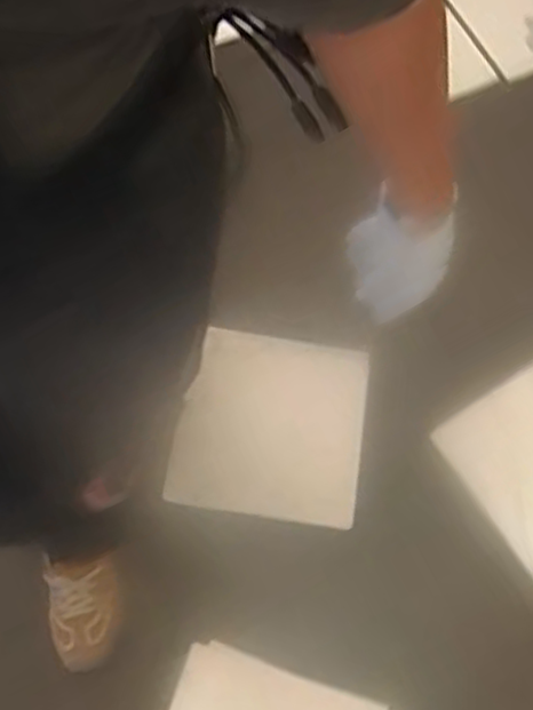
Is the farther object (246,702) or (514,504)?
(514,504)

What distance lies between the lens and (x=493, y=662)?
2.272 meters

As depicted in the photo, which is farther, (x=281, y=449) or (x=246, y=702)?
(x=281, y=449)

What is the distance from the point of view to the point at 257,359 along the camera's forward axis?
4.317ft

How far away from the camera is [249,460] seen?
128.3 cm

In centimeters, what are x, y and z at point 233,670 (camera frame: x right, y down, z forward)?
(-4.9, 47.5, 119.3)

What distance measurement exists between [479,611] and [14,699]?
4.632 ft

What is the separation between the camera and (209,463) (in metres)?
1.273

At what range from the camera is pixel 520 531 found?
133.1 cm

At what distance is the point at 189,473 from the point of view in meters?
1.268

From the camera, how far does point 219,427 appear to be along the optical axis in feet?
4.223

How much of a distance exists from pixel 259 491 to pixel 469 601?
1442mm

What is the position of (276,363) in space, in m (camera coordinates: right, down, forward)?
(0.016, 0.014, 1.317)

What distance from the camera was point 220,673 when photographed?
3.914 feet

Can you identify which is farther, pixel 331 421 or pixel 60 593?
pixel 331 421

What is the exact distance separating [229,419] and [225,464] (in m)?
0.074

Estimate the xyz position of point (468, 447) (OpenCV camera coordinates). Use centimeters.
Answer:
(35.5, 16.3, 138.1)

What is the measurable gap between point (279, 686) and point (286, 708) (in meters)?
0.032

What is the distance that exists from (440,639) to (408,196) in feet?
6.934

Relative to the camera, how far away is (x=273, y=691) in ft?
3.912

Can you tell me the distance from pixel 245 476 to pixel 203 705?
1.126ft
